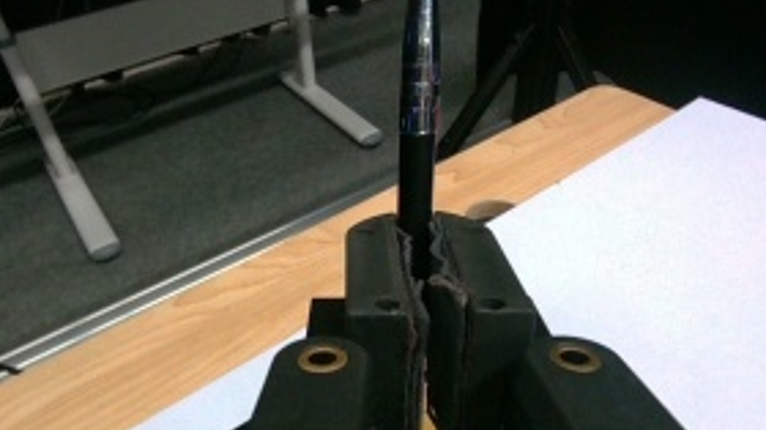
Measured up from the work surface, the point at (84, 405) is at 0.0 centimetres.
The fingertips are 20.0 centimetres off the work surface.
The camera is 27.8 centimetres above the work surface.
